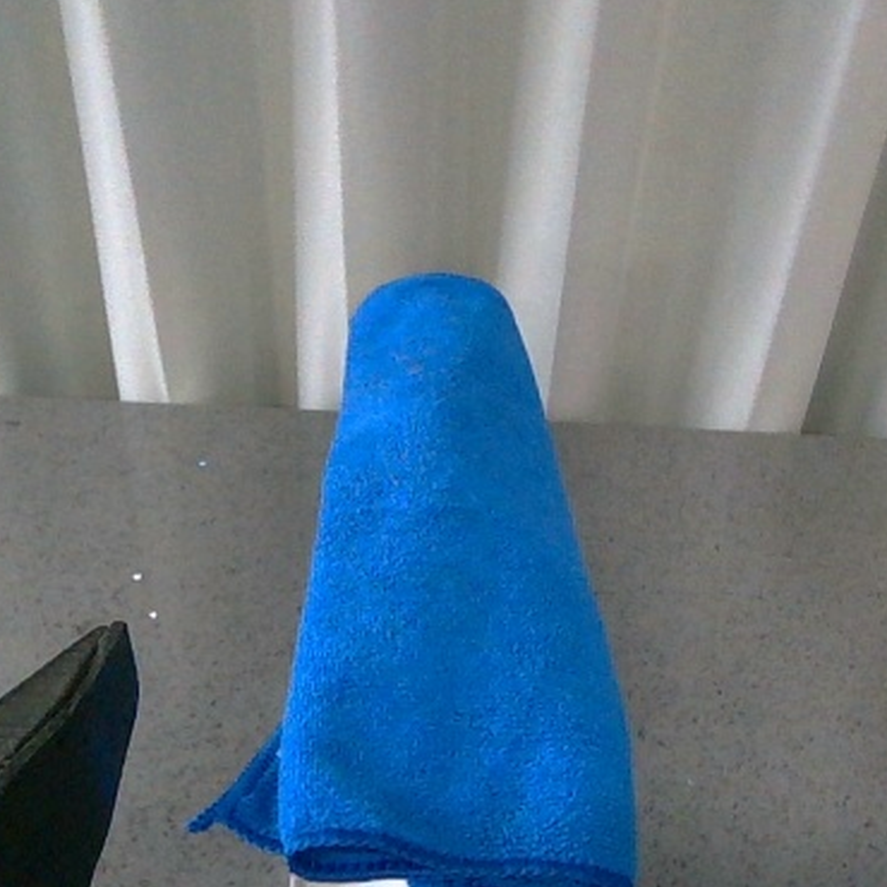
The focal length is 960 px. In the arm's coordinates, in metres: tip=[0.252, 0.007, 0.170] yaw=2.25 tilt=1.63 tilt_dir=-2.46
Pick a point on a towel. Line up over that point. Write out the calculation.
Towel: pixel (451, 598)
Going straight down, the gripper lands: below the picture
Gap right in the picture: about 0.005 m
Gap up in the picture: about 0.211 m
Picture right, in the arm's axes = (cos(yaw), sin(yaw)) = (cos(2.25), sin(2.25)) = (-0.628, 0.778)
Picture up, in the arm's axes = (-sin(yaw), cos(yaw)) = (-0.778, -0.628)
Move = gap right * picture right + gap up * picture up = 0.005 * (-0.628, 0.778) + 0.211 * (-0.778, -0.628) = (-0.167, -0.129) m
Target = tip + move = (0.252, 0.007) + (-0.167, -0.129) = (0.085, -0.122) m
Distance to move = sqrt((-0.167)^2 + (-0.129)^2) = 0.211 m
Lined up before the move (within 0.02 m)? 0.211 >= 0.02, so no
